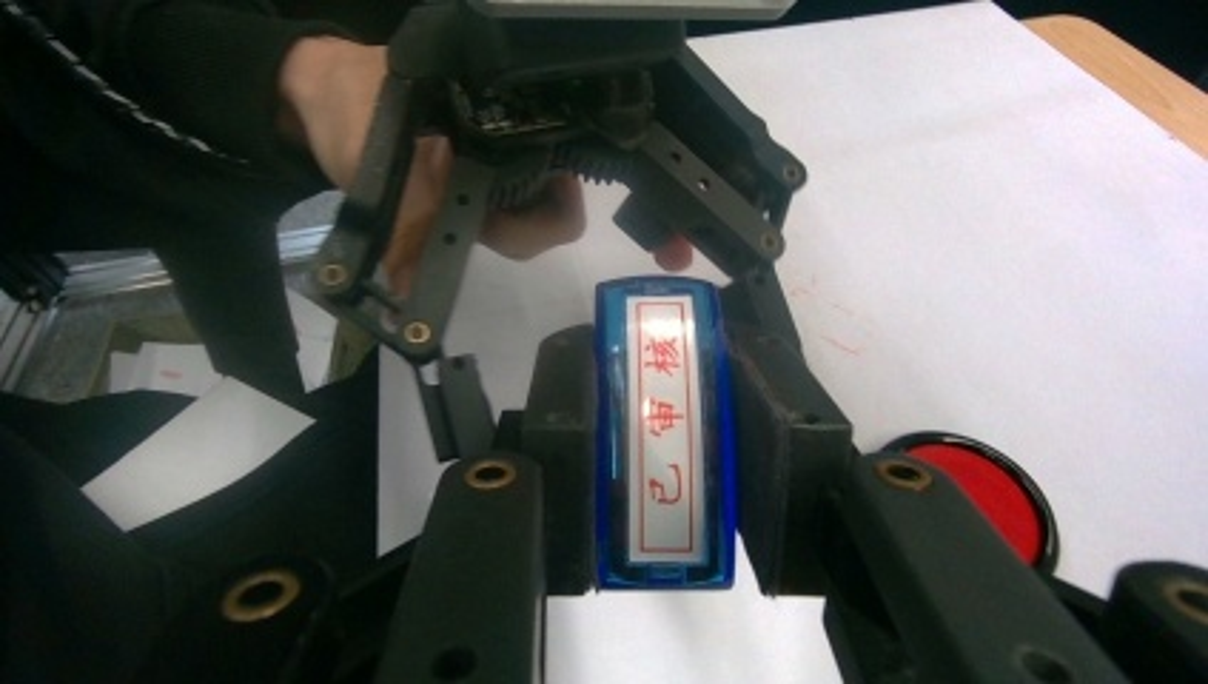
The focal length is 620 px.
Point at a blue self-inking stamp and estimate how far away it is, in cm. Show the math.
Pixel: (665, 434)
Edges: (665, 277), (665, 588)
Size in pixels = 588 − 277 = 311 px
Real size ≈ 4.4 cm
Distance from the camera = focal length × real size / size in pixels = 620 × 4.4 / 311 = 8.8 cm
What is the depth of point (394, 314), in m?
0.146
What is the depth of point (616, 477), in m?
0.084
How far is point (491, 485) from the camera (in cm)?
6.8
